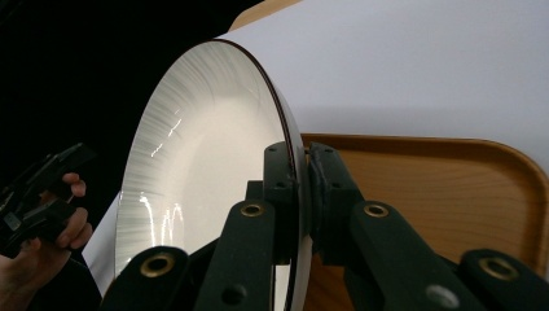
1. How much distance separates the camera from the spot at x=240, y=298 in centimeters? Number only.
4.8
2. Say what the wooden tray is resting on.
The wooden tray is resting on a white surface.
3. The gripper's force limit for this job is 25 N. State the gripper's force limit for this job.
The gripper's force limit is 25 N.
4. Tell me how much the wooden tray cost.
The photo can't show what the wooden tray cost, so I can't tell.
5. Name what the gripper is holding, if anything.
A white plate with a dark rim
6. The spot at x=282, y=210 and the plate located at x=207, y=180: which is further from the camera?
plate located at x=207, y=180
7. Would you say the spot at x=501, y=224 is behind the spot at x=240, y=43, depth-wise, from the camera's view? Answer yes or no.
No.
